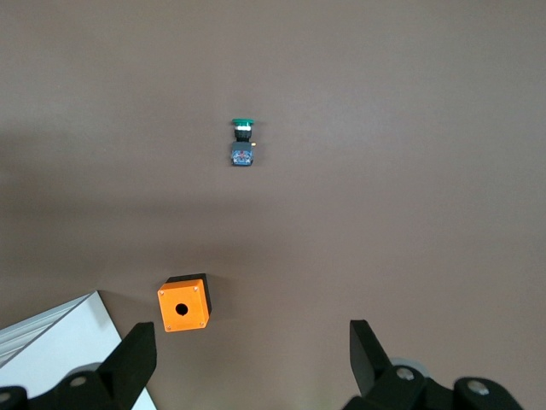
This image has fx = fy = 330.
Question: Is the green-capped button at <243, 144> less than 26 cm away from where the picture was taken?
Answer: Nope.

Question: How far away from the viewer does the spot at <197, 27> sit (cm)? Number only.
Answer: 55.5

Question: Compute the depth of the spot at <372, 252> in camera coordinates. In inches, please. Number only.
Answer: 24.3

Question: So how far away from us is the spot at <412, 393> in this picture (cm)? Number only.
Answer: 9.5

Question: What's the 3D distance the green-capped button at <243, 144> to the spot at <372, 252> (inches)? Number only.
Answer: 12.1

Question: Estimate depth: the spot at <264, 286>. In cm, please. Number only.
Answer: 63.1

